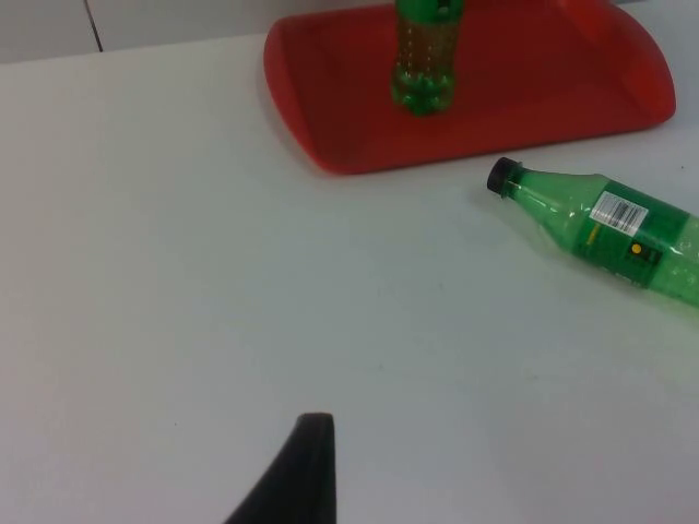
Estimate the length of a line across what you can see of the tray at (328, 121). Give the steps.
True size ~ 38.5 cm
Opposite edges: (273, 101), (659, 52)
Apparent size = sqrt((659 - 273)**2 + (101 - 52)**2) = 389 px
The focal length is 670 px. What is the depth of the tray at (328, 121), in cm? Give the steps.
Depth = focal length * true size / apparent size = 670 * 38.5 / 389 = 66.3 cm
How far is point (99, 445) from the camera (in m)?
0.424
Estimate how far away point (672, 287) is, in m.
0.481
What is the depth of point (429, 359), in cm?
46.7
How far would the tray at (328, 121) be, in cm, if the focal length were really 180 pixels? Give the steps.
Depth = focal length * true size / apparent size = 180 * 38.5 / 389 = 17.8 cm
